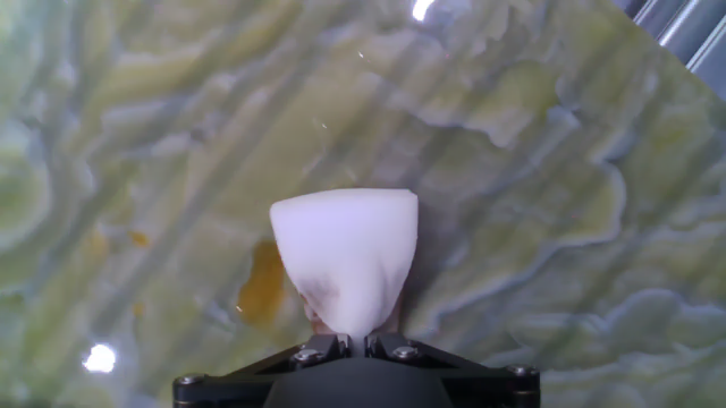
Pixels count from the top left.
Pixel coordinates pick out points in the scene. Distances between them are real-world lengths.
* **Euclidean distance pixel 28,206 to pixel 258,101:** 0.127 meters
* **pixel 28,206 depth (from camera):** 0.259 meters
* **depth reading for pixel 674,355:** 0.287 meters
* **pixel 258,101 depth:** 0.262 meters
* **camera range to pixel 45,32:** 0.253 meters
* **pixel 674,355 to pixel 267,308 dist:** 0.227 meters
